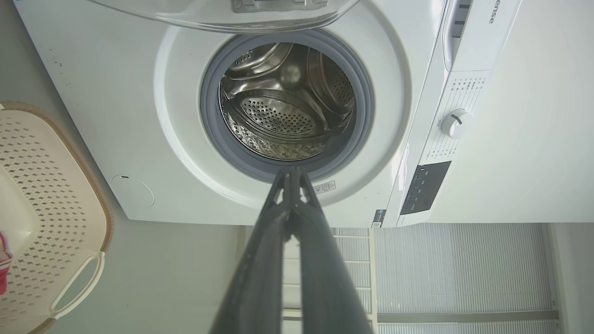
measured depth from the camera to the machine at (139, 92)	42.5 cm
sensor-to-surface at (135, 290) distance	69.7 cm
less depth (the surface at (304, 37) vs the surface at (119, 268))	The surface at (304, 37)
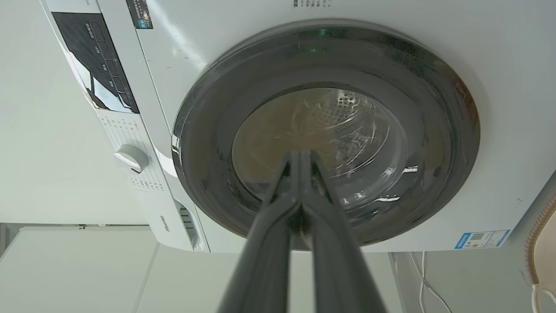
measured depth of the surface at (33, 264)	142.7 cm
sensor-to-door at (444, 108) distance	40.3 cm
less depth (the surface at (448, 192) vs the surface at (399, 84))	The surface at (399, 84)
